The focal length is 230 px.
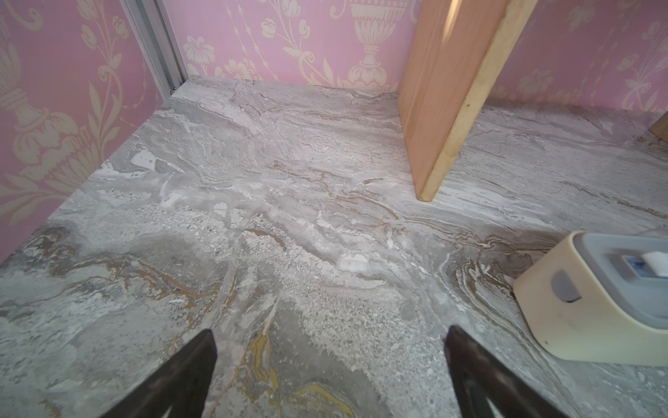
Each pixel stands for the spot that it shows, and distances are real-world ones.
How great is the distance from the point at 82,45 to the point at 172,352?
1.114 ft

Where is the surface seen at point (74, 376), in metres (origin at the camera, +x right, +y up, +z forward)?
(-0.140, -0.088, 0.128)

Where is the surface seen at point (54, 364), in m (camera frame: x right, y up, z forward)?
(-0.155, -0.083, 0.131)

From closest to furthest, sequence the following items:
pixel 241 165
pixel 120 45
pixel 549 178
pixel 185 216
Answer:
pixel 185 216 < pixel 241 165 < pixel 549 178 < pixel 120 45

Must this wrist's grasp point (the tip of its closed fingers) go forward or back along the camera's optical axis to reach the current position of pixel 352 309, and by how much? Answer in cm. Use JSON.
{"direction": "forward", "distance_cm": 6.5}

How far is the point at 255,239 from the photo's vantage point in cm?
19.1

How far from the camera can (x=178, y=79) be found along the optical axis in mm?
390

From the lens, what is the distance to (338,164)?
25.8cm

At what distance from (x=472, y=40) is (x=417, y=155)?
103 millimetres

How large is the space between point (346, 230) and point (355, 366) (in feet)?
0.308

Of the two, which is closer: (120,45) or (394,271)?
(394,271)

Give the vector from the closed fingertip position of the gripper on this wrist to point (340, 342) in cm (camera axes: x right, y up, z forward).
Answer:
(0.6, -3.0, 5.1)

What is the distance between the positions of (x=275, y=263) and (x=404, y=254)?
102 millimetres

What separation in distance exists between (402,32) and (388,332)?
37.6 cm

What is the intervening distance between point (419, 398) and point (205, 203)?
8.22 inches

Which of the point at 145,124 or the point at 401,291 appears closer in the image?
the point at 401,291

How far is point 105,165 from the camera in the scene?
23.4 centimetres

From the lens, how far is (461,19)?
173 mm

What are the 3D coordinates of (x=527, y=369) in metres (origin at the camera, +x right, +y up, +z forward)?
(0.121, -0.095, 0.145)

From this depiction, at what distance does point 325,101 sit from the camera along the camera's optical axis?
350 mm

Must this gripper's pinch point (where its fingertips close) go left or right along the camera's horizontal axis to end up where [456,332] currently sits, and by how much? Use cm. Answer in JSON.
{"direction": "right", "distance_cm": 4.7}

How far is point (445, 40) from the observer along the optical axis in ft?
0.659

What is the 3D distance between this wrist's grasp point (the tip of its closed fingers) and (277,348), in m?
0.065

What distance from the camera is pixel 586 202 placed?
0.245 m

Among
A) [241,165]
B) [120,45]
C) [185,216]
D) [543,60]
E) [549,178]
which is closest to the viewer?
[185,216]

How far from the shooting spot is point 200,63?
0.388 meters

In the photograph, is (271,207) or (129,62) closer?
(271,207)
